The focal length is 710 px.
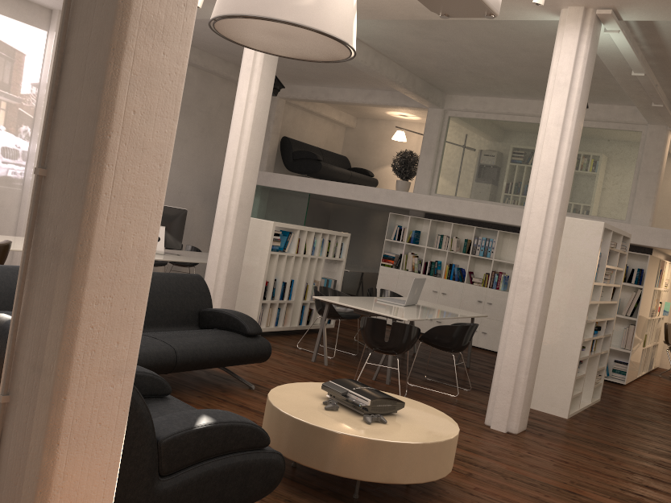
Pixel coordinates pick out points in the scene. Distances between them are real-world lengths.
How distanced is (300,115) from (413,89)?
19.7 ft

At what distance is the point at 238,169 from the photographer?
10.8 m

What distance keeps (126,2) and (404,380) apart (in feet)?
26.9

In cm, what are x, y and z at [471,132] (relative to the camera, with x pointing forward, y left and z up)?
(1576, -302, 265)

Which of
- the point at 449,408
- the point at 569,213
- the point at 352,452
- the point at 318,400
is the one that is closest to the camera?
the point at 352,452

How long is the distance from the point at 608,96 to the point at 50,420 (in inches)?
505

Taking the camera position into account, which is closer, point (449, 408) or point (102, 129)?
point (102, 129)

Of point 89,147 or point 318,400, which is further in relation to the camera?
point 318,400

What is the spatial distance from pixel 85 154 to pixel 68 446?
1178 millimetres

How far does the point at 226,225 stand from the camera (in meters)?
10.8

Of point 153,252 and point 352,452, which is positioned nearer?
point 153,252

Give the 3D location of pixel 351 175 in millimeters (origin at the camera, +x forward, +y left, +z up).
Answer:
(19682, -447, 2088)

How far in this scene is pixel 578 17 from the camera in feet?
26.5

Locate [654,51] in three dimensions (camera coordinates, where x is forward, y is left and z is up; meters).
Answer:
(10.20, -4.63, 2.91)

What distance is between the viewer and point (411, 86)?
14.5m

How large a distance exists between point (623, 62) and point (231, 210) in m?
6.04

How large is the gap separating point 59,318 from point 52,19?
12.0m

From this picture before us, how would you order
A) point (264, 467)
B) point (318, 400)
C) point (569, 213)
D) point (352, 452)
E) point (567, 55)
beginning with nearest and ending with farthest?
point (264, 467)
point (352, 452)
point (318, 400)
point (567, 55)
point (569, 213)

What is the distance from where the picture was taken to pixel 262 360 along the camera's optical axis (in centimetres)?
834

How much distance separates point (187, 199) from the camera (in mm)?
16993

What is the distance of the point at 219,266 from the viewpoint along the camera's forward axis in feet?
35.5

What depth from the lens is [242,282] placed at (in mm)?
11658

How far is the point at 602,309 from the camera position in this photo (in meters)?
11.3
